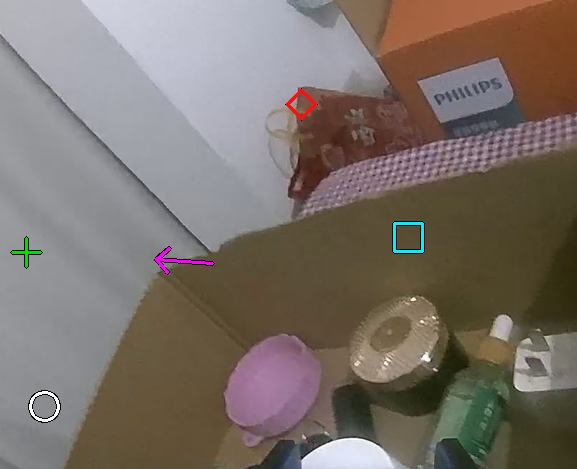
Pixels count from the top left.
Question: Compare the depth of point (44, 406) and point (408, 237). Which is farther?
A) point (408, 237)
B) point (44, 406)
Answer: B)

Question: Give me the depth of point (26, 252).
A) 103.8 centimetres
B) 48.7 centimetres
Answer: A)

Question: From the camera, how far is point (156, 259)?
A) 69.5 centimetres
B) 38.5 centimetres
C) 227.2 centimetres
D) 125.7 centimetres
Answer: D)

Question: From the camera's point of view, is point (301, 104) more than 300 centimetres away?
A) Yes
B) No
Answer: B)

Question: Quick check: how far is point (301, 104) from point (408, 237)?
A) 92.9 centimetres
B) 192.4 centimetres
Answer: A)

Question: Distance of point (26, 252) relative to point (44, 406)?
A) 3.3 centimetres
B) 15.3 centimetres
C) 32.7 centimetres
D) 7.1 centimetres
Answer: C)

